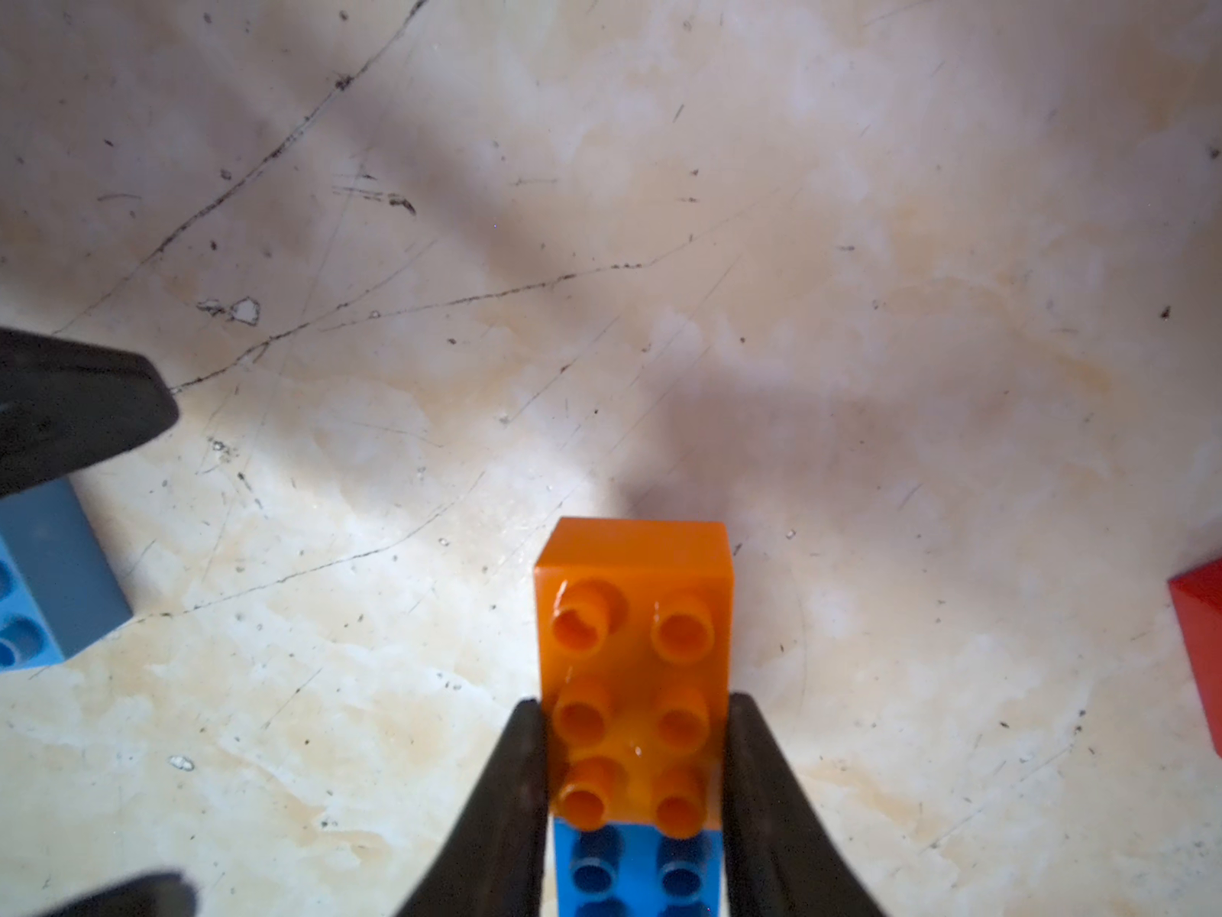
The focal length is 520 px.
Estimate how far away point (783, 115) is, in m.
0.112
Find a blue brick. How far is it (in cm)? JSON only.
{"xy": [627, 873], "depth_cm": 9.2}
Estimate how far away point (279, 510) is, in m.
0.139
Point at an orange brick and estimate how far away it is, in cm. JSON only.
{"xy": [632, 584], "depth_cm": 8.1}
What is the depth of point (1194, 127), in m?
0.112
